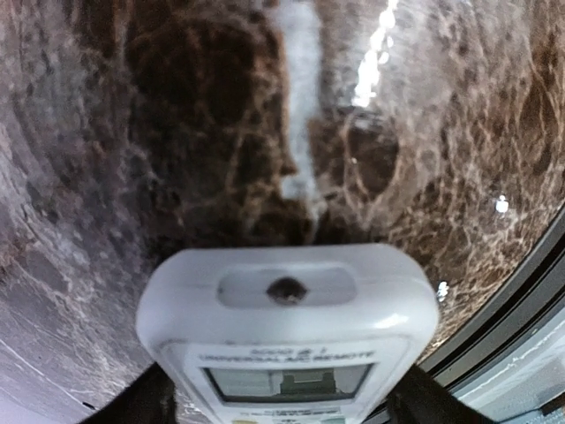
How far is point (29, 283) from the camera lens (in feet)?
0.230

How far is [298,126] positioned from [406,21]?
22 millimetres

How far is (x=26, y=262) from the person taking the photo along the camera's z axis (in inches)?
2.52

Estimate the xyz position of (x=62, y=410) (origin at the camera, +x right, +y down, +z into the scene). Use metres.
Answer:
(-0.238, 0.220, 0.230)

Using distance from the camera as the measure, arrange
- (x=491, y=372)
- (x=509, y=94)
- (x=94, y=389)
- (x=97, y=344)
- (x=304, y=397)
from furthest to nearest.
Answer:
(x=94, y=389)
(x=491, y=372)
(x=97, y=344)
(x=304, y=397)
(x=509, y=94)

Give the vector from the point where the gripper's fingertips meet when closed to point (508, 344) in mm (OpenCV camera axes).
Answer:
(103, 6, 8)

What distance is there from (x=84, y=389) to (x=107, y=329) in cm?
11.1

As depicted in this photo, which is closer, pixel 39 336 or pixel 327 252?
pixel 327 252

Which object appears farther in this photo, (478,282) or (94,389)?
(94,389)

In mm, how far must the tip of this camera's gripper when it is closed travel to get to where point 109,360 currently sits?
71

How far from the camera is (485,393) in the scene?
138mm

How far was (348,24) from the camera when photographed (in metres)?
0.033

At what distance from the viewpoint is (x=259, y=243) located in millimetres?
57

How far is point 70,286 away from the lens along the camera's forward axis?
2.73 inches

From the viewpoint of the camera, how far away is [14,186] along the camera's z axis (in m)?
0.048

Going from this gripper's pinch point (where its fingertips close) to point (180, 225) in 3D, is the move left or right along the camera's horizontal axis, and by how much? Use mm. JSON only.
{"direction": "left", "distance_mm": 20}

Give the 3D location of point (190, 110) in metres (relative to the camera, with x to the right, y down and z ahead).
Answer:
(-0.012, -0.015, 0.041)

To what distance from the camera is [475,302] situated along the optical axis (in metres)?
0.073

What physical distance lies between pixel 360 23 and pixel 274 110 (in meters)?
0.017

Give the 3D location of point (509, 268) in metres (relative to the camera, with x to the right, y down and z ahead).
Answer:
(0.064, 0.015, 0.064)

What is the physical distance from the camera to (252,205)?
5.2 centimetres

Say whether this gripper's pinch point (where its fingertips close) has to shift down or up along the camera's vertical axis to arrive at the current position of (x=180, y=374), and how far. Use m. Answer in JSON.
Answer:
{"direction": "up", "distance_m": 0.021}

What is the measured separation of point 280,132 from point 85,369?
0.478ft

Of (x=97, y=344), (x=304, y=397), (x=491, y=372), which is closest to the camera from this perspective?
(x=304, y=397)

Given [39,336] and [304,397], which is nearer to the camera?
[304,397]

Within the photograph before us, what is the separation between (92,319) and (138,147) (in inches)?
2.63

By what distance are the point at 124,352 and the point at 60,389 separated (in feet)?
0.454
